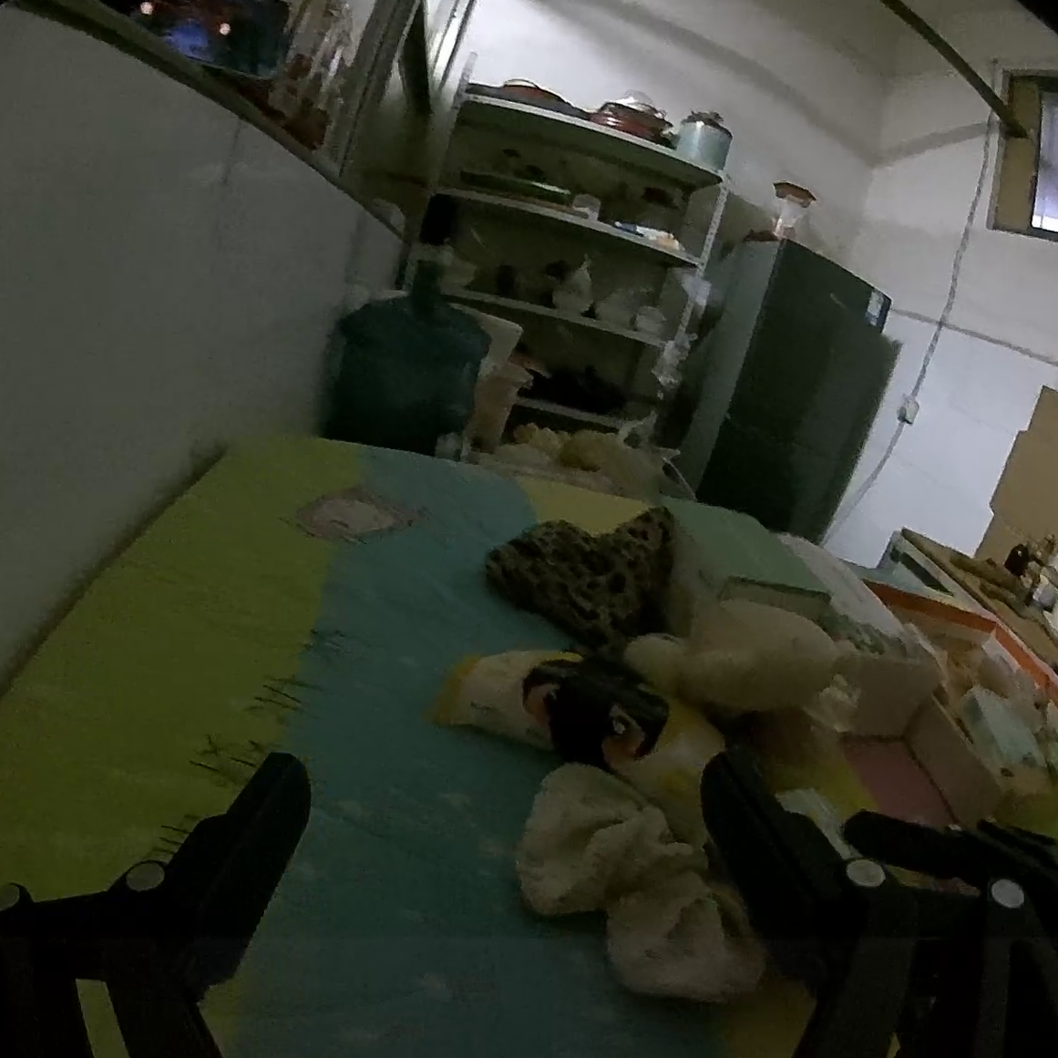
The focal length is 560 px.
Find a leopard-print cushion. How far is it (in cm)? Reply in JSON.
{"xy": [598, 587], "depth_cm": 26.7}
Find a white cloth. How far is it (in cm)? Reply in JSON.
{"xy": [598, 846], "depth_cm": 14.7}
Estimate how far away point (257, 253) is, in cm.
37.3
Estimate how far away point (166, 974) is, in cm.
5.0
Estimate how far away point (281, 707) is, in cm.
19.4
